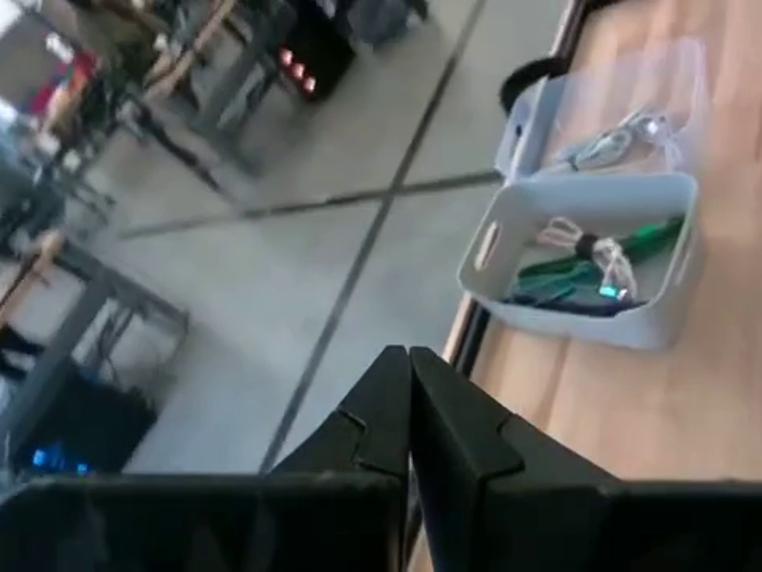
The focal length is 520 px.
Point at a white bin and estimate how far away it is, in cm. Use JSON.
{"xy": [611, 204], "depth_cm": 49.0}
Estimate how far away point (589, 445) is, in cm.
43.7
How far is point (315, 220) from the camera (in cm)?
288.6
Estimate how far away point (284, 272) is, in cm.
275.9
